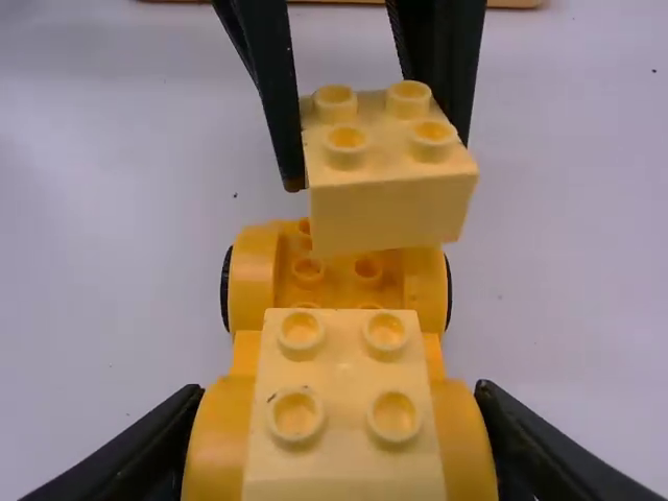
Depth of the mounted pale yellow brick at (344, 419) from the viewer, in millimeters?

About 69 mm.

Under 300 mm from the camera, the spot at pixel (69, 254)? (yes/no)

Yes.

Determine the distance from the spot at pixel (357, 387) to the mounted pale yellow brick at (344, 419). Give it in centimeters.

About 0.6 cm.

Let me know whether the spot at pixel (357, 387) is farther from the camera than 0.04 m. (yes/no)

Yes.

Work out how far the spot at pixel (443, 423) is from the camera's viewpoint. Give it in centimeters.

About 7.4 cm.

